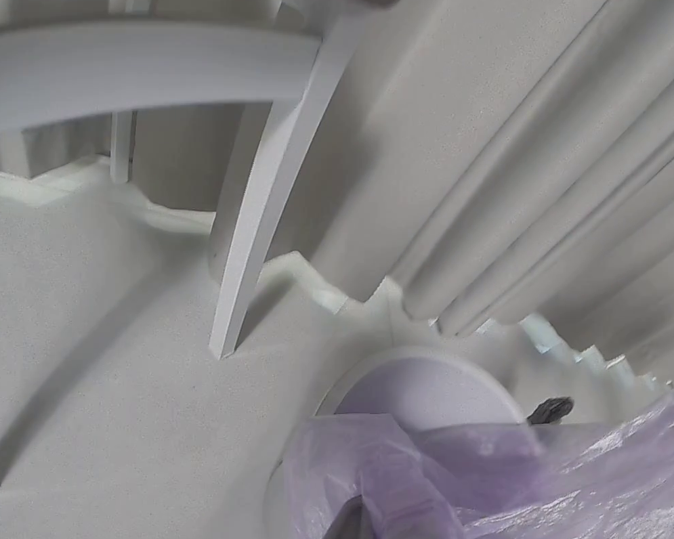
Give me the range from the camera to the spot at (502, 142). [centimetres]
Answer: 44.3
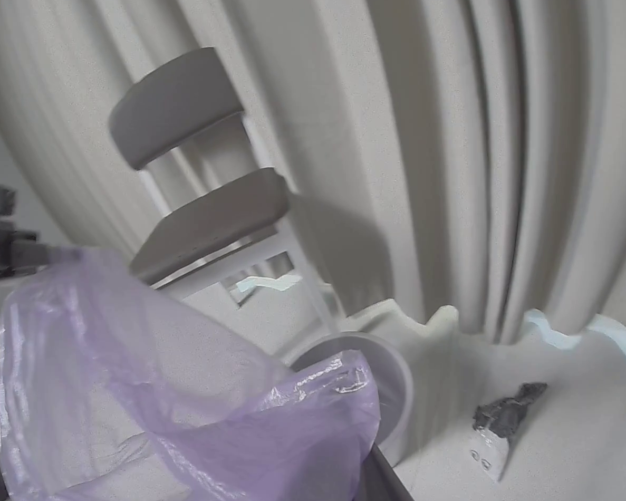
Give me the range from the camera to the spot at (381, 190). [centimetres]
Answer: 54.7
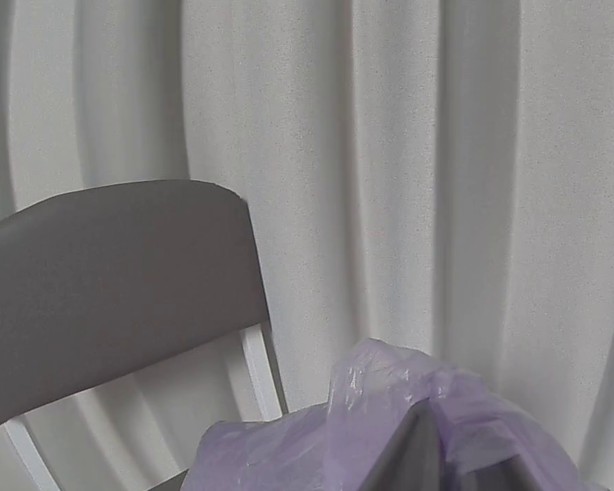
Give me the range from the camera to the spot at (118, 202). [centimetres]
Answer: 41.5
